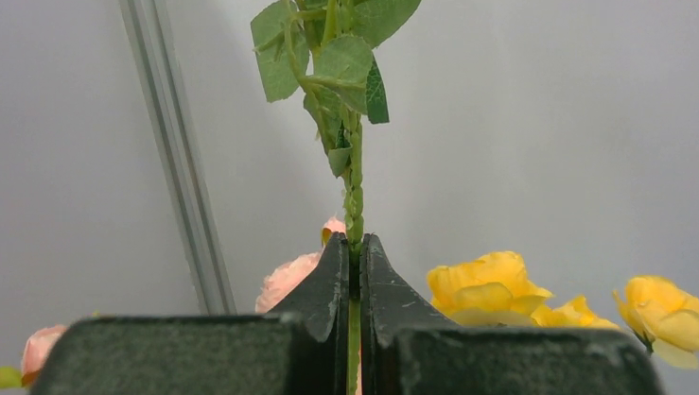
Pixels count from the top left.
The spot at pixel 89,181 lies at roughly 0.39 m from the camera.
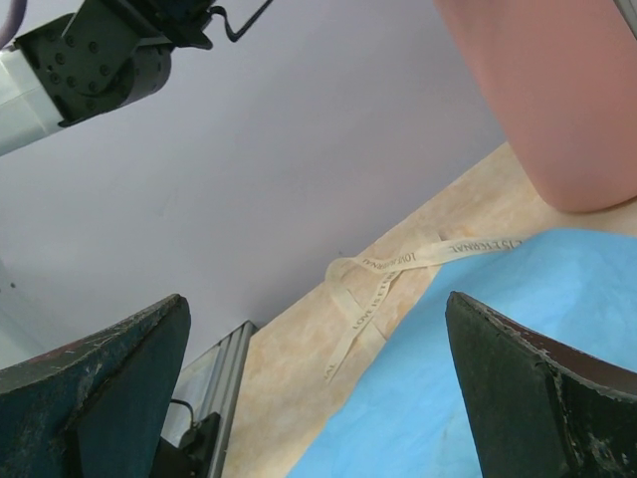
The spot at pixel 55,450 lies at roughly 0.07 m from the camera.
